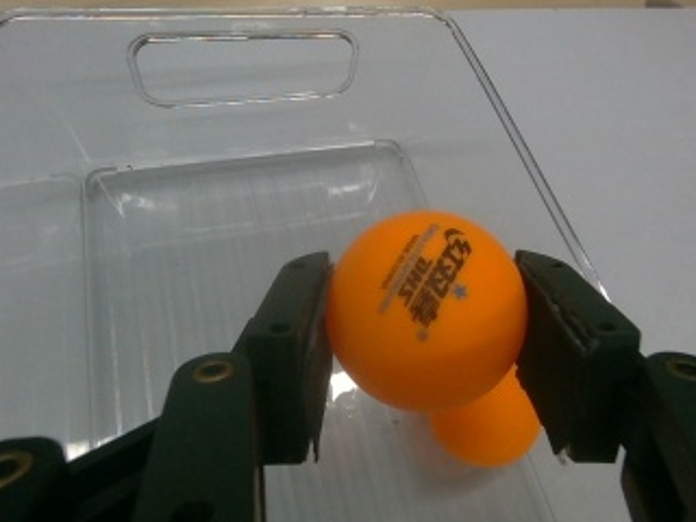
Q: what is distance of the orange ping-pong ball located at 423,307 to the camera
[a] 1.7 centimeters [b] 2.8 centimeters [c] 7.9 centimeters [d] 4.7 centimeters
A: [c] 7.9 centimeters
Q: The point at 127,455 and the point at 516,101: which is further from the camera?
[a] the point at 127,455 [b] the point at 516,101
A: [b] the point at 516,101
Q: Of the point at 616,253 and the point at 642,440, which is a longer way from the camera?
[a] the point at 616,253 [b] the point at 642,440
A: [a] the point at 616,253
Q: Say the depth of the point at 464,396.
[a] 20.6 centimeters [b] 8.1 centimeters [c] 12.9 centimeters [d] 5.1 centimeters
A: [b] 8.1 centimeters
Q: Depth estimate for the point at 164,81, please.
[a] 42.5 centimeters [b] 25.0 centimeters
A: [b] 25.0 centimeters
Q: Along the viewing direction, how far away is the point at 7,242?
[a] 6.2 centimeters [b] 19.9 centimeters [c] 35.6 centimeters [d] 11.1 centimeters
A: [b] 19.9 centimeters
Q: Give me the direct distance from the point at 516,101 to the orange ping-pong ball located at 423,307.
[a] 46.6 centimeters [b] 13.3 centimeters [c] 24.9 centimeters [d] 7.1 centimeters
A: [c] 24.9 centimeters
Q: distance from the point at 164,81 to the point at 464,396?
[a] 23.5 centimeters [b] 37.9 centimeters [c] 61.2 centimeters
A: [a] 23.5 centimeters
